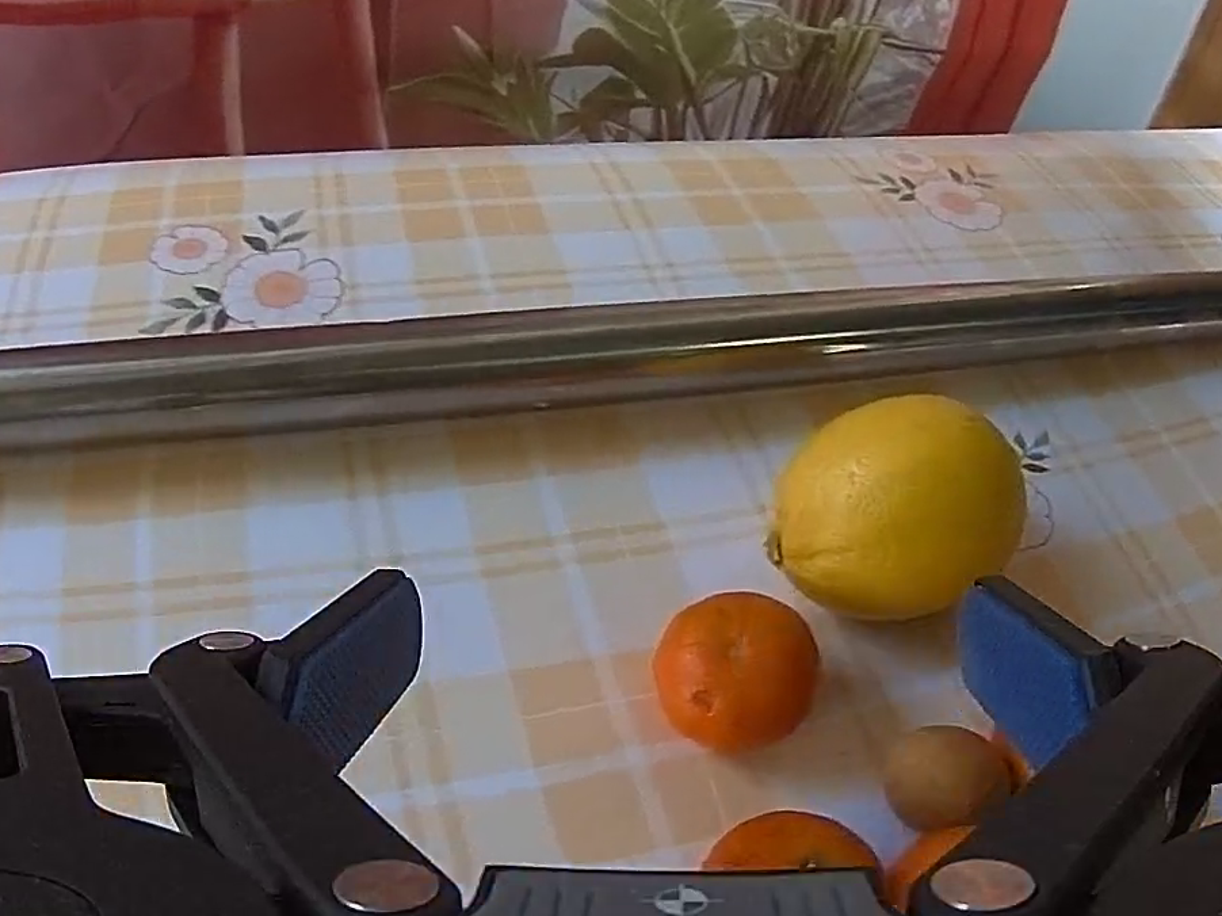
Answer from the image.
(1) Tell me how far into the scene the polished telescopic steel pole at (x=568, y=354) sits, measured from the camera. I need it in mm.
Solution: 266 millimeters
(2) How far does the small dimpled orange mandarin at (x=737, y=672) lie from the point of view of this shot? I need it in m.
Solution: 0.200 meters
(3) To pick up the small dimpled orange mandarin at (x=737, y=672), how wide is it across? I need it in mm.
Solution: 36 millimeters
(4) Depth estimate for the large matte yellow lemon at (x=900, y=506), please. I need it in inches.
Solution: 8.7 inches
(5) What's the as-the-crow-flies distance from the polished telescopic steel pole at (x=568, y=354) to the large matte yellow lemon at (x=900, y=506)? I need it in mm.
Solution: 97 millimeters
